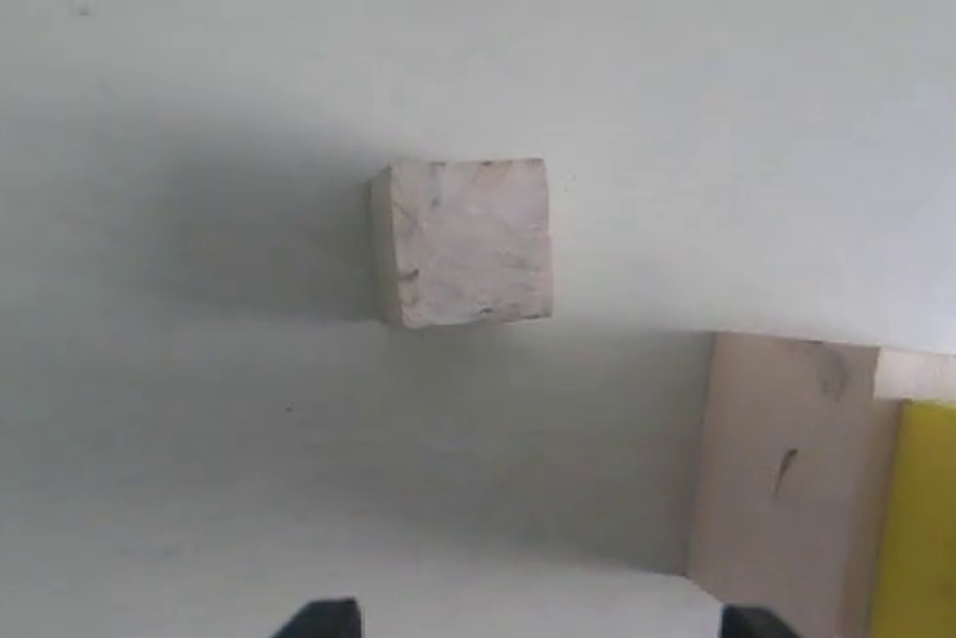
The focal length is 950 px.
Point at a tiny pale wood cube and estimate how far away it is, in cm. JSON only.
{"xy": [460, 227], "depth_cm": 23.1}
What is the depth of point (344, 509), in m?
0.271
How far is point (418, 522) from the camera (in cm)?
27.8
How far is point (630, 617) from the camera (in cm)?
30.5
